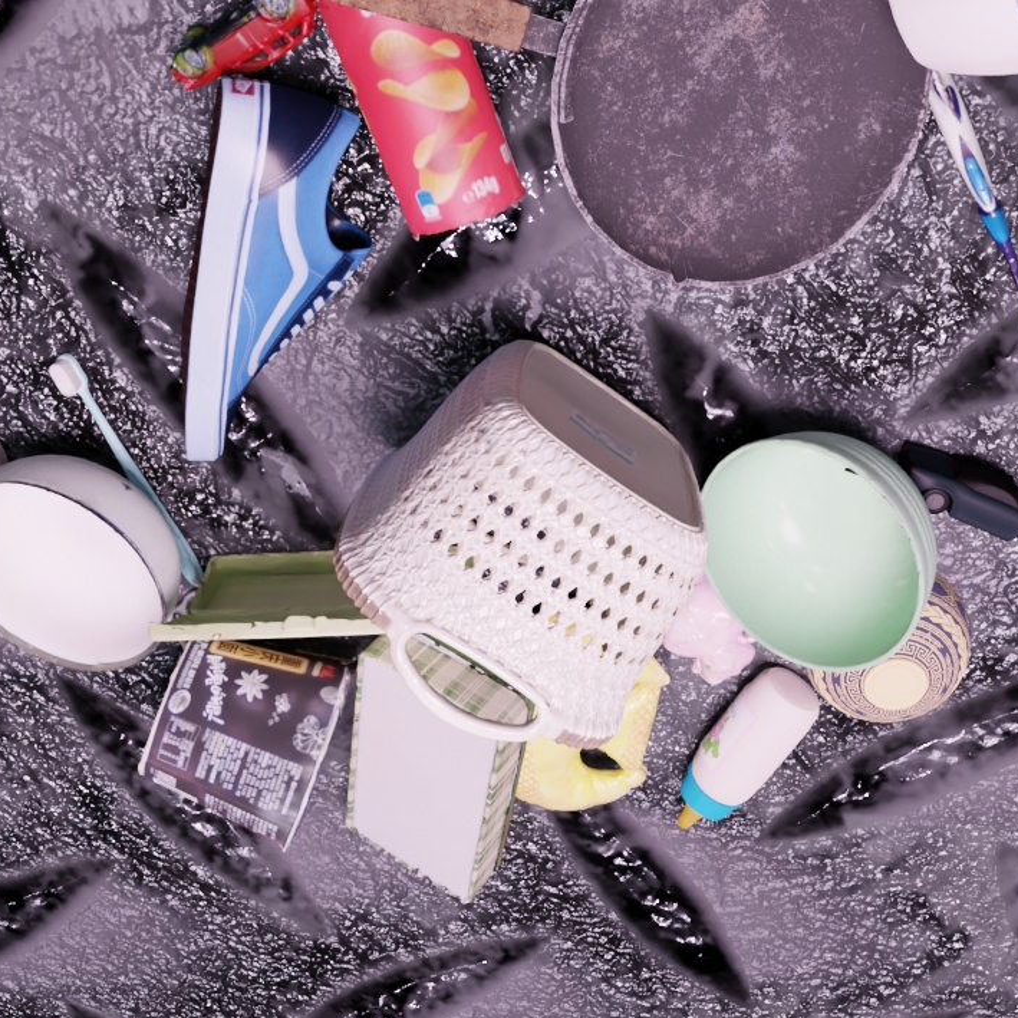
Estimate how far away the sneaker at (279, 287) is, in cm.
75.8
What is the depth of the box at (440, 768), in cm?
89.4
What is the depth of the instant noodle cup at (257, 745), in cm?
87.7
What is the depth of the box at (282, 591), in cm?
83.1
